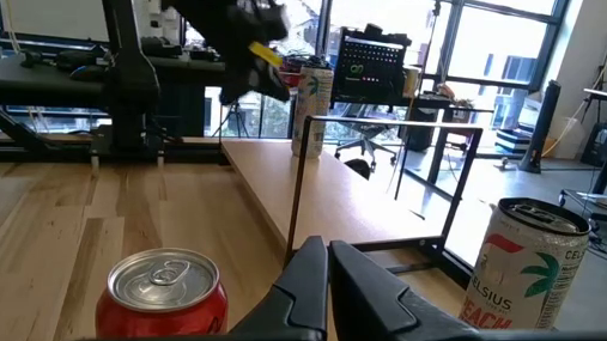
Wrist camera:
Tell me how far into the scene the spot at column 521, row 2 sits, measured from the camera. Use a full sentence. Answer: The depth at the spot at column 521, row 2 is 422.8 cm.
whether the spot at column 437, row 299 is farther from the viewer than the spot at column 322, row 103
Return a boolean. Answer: False
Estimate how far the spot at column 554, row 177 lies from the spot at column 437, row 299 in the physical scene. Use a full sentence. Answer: A string stretched from the spot at column 437, row 299 to the spot at column 554, row 177 would measure 454.2 cm.
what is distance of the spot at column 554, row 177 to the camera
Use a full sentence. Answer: The camera sees the spot at column 554, row 177 at a depth of 417.0 cm.
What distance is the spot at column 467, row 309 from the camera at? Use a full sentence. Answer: From where the picture was taken, the spot at column 467, row 309 is about 28.0 cm away.
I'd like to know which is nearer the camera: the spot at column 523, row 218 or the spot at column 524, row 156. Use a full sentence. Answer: When the spot at column 523, row 218 and the spot at column 524, row 156 are compared by distance to the camera, the closer is the spot at column 523, row 218.
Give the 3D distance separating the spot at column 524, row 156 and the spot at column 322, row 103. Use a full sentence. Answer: As the crow flies, the spot at column 524, row 156 to the spot at column 322, row 103 is 438.0 cm.
